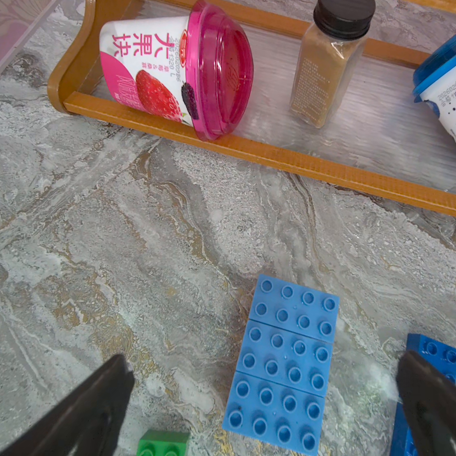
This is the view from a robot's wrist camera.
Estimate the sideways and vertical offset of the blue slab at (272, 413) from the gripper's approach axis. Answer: Right 5mm, down 105mm
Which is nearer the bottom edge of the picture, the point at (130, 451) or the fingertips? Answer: The point at (130, 451)
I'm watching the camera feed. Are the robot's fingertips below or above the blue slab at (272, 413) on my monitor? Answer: Above
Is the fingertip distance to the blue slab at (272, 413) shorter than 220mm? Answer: Yes
